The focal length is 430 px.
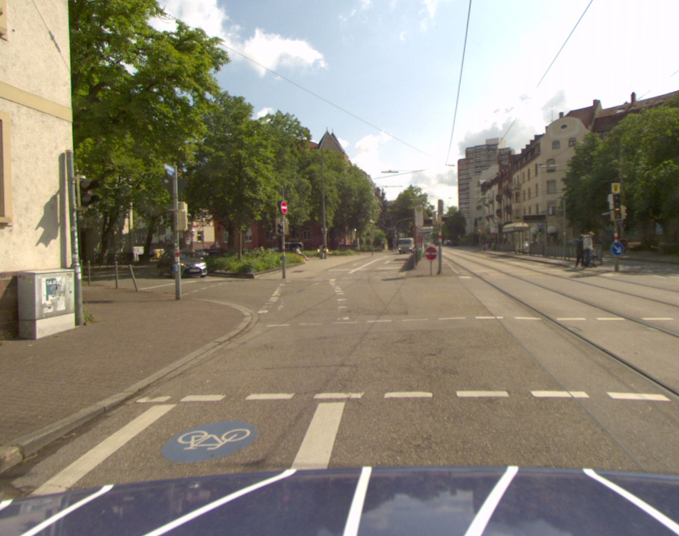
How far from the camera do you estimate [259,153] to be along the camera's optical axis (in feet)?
95.0

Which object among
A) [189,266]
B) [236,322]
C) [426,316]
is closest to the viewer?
[426,316]

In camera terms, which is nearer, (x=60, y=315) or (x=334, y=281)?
(x=60, y=315)

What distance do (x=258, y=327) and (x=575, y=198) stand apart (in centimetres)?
4972

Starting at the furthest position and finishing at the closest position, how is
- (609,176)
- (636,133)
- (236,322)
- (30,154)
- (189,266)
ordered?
(609,176), (636,133), (189,266), (236,322), (30,154)

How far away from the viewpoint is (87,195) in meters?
8.32

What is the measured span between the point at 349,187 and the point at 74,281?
4702cm

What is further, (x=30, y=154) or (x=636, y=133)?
(x=636, y=133)

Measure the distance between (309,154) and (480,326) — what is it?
144 feet

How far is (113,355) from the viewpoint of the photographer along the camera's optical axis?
7186mm

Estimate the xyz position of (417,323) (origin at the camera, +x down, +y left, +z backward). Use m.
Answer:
(1.11, -1.62, -8.65)

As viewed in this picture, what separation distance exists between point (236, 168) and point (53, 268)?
26.1m

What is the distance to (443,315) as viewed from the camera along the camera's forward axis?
9307mm

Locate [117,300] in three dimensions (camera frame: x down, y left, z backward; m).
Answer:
(1.02, 7.06, -14.52)

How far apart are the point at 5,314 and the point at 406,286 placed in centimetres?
1140

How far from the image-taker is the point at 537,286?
14.1m

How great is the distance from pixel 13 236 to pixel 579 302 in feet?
38.5

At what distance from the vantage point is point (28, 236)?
772 centimetres

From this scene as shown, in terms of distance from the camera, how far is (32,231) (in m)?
7.79

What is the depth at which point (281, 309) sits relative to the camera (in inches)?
469

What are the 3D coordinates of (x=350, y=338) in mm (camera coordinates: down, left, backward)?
(1257, -246, -7848)

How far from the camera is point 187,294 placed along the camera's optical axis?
16.6 m

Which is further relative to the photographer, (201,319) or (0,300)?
(201,319)
